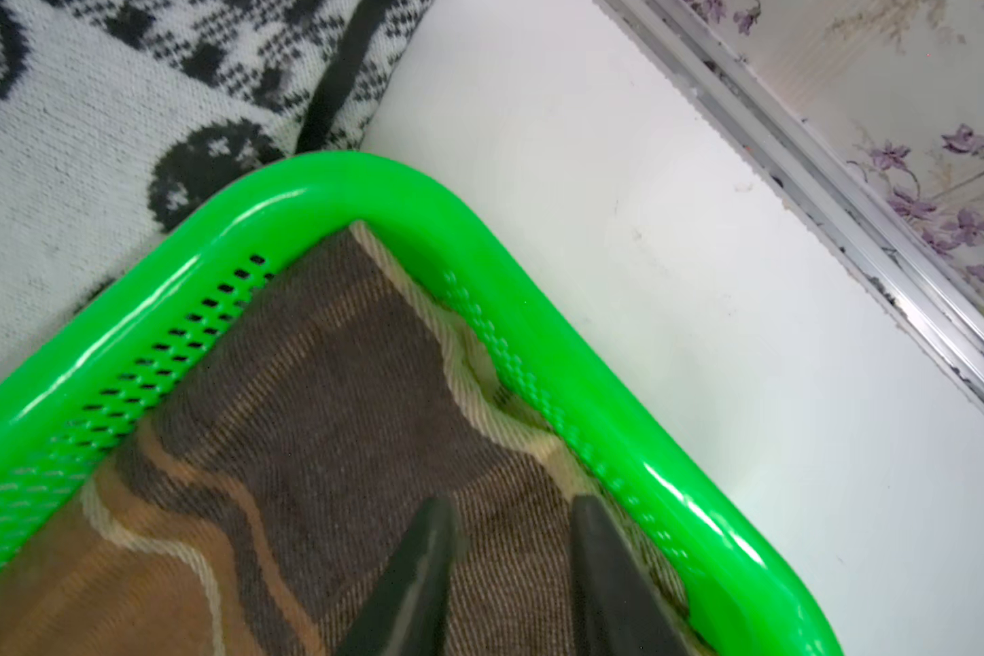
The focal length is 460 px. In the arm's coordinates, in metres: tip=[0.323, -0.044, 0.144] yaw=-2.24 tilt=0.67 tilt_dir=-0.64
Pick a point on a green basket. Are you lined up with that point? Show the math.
Green basket: at (242, 244)
Where the gripper would land if it went straight down: (509, 451)
Offset right in the picture ≈ -0.091 m
Offset up in the picture ≈ 0.067 m
Picture right, in the arm's axes = (cos(yaw), sin(yaw)) = (cos(-2.24), sin(-2.24)) = (-0.620, -0.784)
Picture up, in the arm's axes = (-sin(yaw), cos(yaw)) = (0.784, -0.620)
Move = offset right · picture right + offset up · picture up = -0.091 · (-0.620, -0.784) + 0.067 · (0.784, -0.620) = (0.109, 0.030) m
Goal = tip + move = (0.323, -0.044) + (0.109, 0.030) = (0.432, -0.014) m
Length of the move = √(0.109² + 0.030²) = 0.113 m
Lined up (within 0.02 m)? 0.113 ≥ 0.02, so no
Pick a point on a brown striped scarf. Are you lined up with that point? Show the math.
Brown striped scarf: at (211, 559)
Where the gripper would land if it went straight down: (509, 451)
Offset right in the picture ≈ -0.119 m
Offset up in the picture ≈ -0.043 m
Picture right, in the arm's axes = (cos(yaw), sin(yaw)) = (cos(-2.24), sin(-2.24)) = (-0.620, -0.784)
Picture up, in the arm's axes = (-sin(yaw), cos(yaw)) = (0.784, -0.620)
Move = offset right · picture right + offset up · picture up = -0.119 · (-0.620, -0.784) + (-0.043) · (0.784, -0.620) = (0.040, 0.120) m
Goal = tip + move = (0.323, -0.044) + (0.040, 0.120) = (0.363, 0.076) m
Length of the move = √(0.040² + 0.120²) = 0.126 m
Lined up (within 0.02 m)? 0.126 ≥ 0.02, so no
